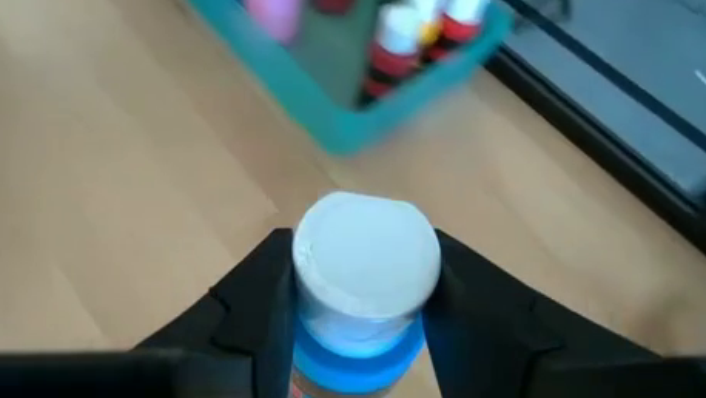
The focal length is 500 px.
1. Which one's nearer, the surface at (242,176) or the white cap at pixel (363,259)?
The white cap at pixel (363,259).
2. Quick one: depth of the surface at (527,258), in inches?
Approximately 15.1 in.
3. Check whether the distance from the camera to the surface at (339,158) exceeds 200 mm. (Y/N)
Y.
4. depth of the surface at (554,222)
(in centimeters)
Approximately 40.2 cm.
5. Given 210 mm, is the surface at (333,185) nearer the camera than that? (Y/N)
N.
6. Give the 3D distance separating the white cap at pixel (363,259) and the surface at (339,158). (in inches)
Approximately 12.1 in.
